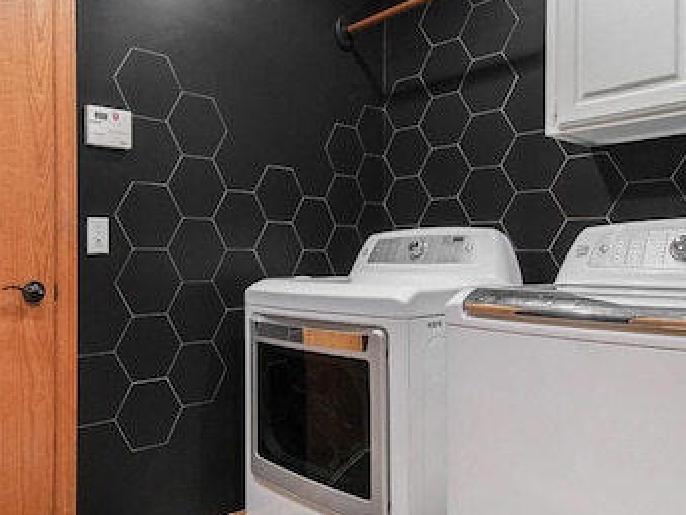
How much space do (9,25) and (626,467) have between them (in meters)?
1.85

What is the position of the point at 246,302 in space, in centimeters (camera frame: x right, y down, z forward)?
(-33, 15, 205)

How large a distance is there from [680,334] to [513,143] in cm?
135

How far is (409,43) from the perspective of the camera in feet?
8.89

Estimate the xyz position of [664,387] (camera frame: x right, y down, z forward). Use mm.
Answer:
(558, 228, 1161)

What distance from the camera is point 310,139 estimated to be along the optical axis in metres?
2.52

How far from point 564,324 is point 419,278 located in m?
0.87

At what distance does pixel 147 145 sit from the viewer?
196 centimetres

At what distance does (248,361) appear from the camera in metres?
2.04

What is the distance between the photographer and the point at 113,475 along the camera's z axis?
1.87 metres

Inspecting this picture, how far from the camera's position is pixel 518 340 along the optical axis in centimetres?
135

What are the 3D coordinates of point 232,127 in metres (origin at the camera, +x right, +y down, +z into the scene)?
(-0.42, -0.48, 2.22)

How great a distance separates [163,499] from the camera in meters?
2.00

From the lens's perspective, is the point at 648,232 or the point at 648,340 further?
the point at 648,232

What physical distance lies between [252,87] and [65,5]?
2.45 feet

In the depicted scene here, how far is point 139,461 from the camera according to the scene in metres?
1.94

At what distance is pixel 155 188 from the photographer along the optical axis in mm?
1978

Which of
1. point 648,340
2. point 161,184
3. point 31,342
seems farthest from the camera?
point 161,184

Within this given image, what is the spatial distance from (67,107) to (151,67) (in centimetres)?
35

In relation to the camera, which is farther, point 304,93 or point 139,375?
point 304,93

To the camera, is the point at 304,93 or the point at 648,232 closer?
the point at 648,232

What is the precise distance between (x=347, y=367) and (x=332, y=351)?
2.4 inches

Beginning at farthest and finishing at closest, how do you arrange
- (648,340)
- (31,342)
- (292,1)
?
1. (292,1)
2. (31,342)
3. (648,340)
